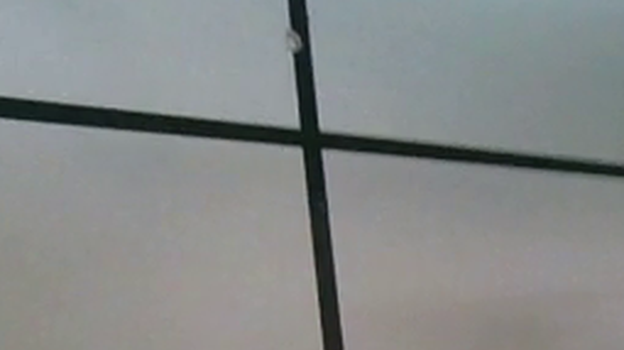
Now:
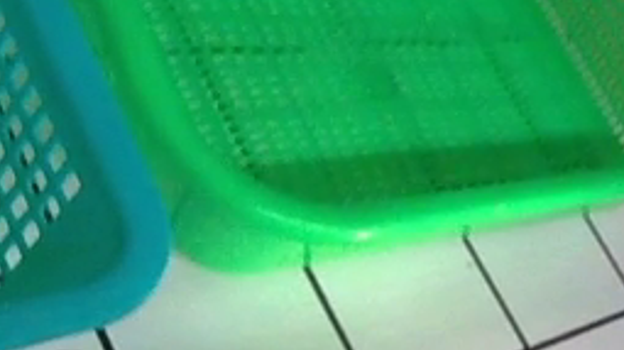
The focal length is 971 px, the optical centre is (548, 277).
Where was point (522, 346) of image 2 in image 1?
out of view
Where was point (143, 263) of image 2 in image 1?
out of view
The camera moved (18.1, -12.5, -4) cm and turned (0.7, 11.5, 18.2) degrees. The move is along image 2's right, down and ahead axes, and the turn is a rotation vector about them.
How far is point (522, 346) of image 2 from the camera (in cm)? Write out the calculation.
Same point in image 1: out of view, so can't triangulate
Estimated depth ≈ 50.4 cm
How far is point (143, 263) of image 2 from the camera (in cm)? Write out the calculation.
Same point in image 1: out of view, so can't triangulate
Estimated depth ≈ 28.0 cm
